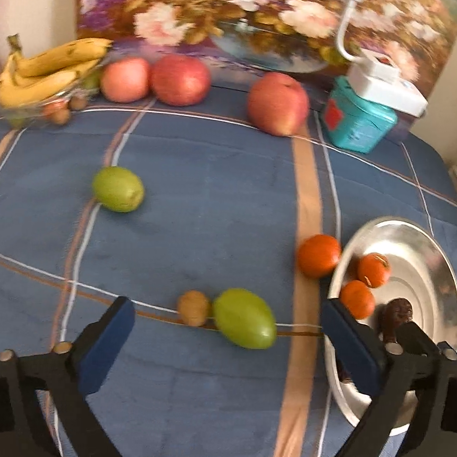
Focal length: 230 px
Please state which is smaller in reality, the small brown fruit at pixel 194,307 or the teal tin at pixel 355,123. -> The small brown fruit.
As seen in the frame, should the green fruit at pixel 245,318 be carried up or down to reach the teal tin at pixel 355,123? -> Up.
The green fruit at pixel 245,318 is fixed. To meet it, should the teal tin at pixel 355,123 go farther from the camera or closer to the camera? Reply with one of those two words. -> Closer.
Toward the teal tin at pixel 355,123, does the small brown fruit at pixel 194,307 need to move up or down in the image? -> Up.
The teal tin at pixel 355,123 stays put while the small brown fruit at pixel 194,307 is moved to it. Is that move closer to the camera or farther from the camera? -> Farther.
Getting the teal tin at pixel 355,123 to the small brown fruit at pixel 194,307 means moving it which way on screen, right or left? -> Left.
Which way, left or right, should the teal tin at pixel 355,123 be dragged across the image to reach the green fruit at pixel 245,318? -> Left.
